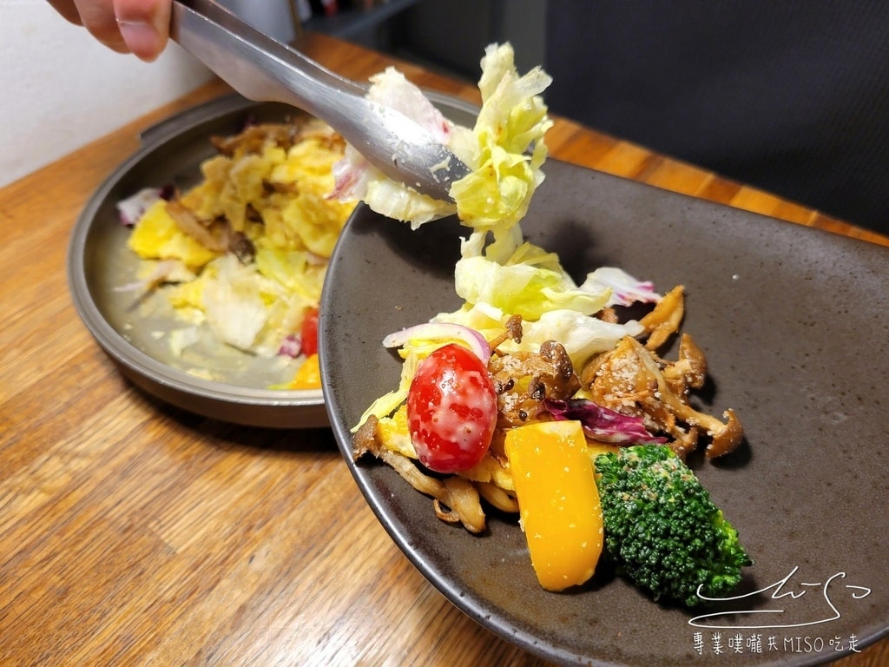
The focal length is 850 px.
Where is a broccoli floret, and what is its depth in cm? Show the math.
Location: (665, 526)
Opposite edges: (608, 453), (720, 596)
Size in pixels = √((720 − 608)² + (596 − 453)²) = 182 px
True size ≈ 4.4 cm
Depth = focal length × true size / size in pixels = 850 × 4.4 / 182 = 20.5 cm
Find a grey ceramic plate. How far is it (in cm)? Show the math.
Location: (146, 327)
Opposite edges: (143, 135), (210, 415)
Size in pixels = √((210 − 143)² + (415 − 135)²) = 288 px
True size ≈ 11.3 cm
Depth = focal length × true size / size in pixels = 850 × 11.3 / 288 = 33.4 cm
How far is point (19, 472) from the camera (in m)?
0.29
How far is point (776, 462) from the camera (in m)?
0.23
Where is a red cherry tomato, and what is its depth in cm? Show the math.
Location: (451, 410)
Opposite edges: (449, 472), (454, 343)
Size in pixels = √((454 − 449)² + (472 − 343)²) = 129 px
True size ≈ 3.3 cm
Depth = focal length × true size / size in pixels = 850 × 3.3 / 129 = 21.7 cm
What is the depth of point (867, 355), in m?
0.24
